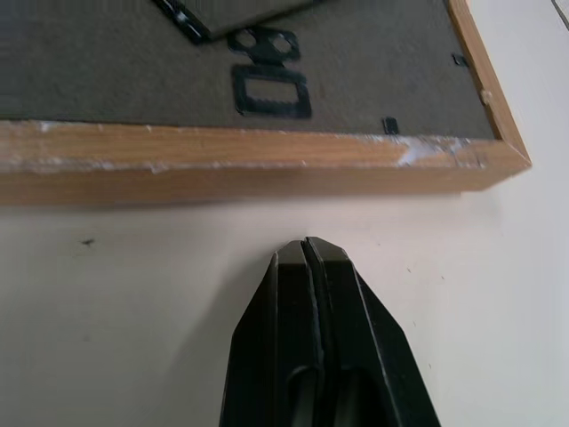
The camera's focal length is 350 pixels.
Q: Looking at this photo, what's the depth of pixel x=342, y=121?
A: 4.2 inches
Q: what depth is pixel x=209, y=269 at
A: 3.9 inches
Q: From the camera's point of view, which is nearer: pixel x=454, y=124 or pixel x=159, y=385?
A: Pixel x=159, y=385
